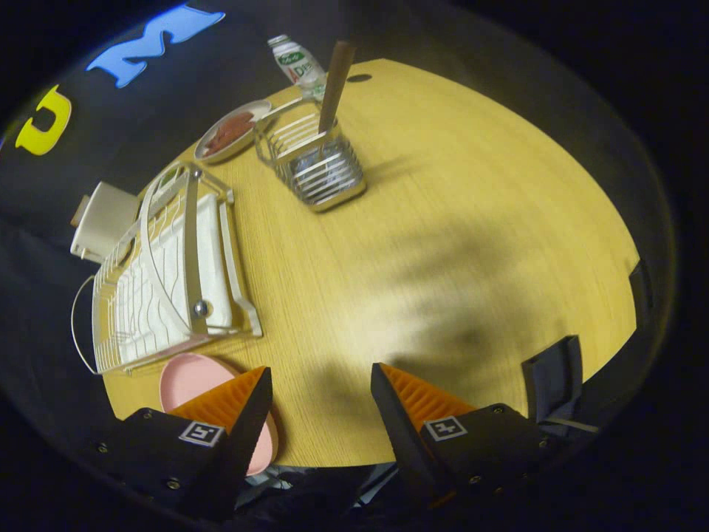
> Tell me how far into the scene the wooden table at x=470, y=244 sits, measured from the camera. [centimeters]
~20.4 centimeters
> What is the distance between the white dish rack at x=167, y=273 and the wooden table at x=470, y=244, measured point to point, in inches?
~16.5 inches
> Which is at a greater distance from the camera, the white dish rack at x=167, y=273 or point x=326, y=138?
The white dish rack at x=167, y=273
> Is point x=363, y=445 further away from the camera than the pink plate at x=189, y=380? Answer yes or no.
No
